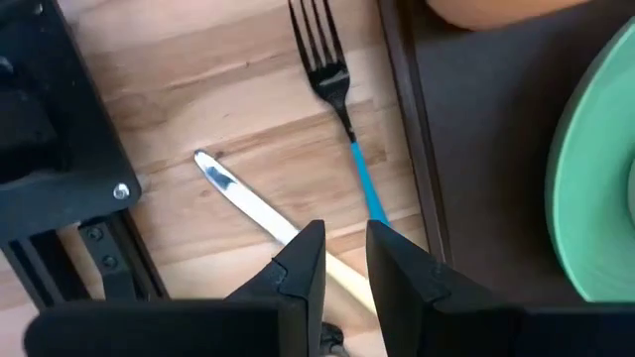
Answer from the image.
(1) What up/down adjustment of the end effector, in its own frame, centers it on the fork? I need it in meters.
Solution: up 0.051 metres
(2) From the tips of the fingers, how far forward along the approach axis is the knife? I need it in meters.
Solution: approximately 0.105 metres
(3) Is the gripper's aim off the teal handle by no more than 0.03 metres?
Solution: no
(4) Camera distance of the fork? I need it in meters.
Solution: approximately 0.201 metres
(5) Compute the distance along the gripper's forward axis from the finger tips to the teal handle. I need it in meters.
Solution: approximately 0.109 metres
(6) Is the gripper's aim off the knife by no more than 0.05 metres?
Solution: no
